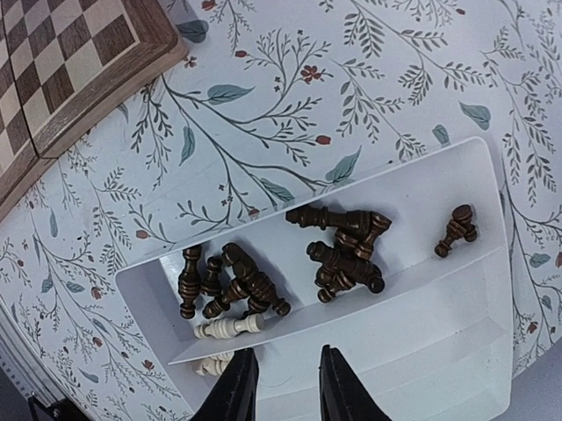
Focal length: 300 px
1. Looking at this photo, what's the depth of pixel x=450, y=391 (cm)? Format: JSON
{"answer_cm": 22.2}
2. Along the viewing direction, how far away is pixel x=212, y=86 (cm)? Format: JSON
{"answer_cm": 19.4}
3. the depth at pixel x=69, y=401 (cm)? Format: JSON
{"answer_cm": 25.2}
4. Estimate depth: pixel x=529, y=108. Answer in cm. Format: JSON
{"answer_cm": 18.4}
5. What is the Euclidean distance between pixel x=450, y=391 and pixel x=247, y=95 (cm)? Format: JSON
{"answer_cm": 31.8}
